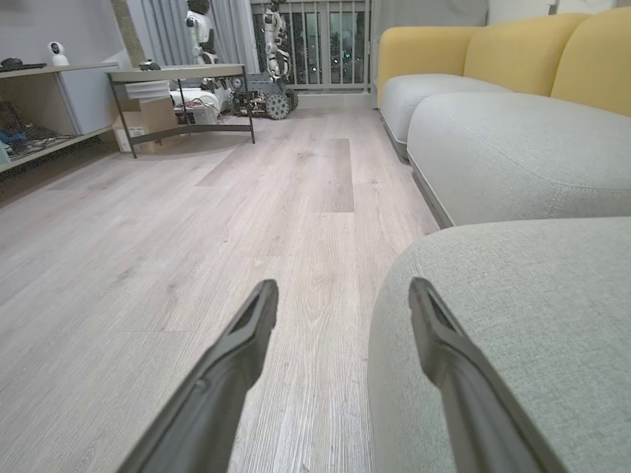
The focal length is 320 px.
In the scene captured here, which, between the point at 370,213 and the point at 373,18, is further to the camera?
the point at 373,18

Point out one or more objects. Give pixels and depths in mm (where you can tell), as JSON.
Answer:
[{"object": "seat", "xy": [611, 328], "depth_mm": 210}, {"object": "low table", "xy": [183, 75]}]

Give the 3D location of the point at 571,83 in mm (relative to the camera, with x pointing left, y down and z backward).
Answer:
(-1049, -631, -1252)

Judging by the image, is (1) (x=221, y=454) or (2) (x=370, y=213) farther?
(2) (x=370, y=213)

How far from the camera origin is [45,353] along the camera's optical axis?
0.737 m

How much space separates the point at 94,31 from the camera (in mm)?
2438

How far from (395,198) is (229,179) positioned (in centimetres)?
81.9

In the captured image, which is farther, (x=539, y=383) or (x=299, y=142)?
(x=299, y=142)

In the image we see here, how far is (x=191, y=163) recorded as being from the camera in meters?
1.936

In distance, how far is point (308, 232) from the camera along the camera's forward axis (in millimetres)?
1131

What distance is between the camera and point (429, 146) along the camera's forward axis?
1.157 metres

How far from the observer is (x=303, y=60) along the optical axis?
11.865ft

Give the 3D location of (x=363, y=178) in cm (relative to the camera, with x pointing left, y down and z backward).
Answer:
(-23.2, -27.9, -157.3)

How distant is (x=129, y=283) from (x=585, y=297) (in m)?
1.012

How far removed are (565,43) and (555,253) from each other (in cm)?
156.9

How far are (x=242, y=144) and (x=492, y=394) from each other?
2.351 metres

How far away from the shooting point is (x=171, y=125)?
2282 millimetres

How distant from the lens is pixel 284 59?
9.914 ft
